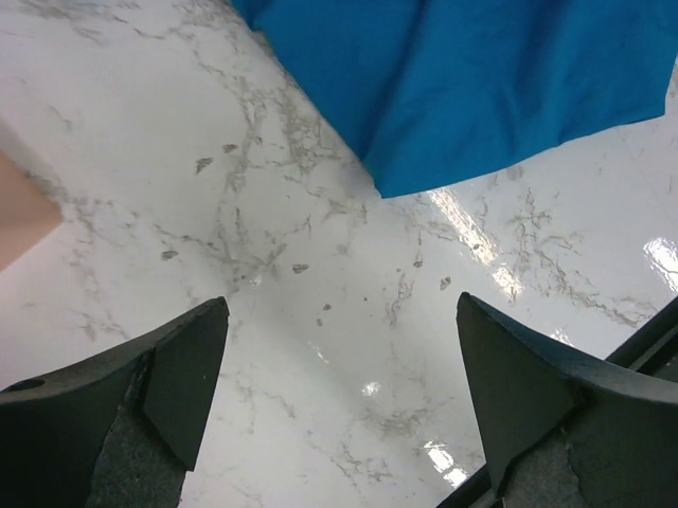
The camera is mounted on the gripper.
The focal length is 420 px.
The left-right offset of the peach plastic organiser at [29, 216] with respect to the end effector is 172 millimetres left.
For the fingertips to be even with the peach plastic organiser at [29, 216], the arm must advance 81 millimetres.
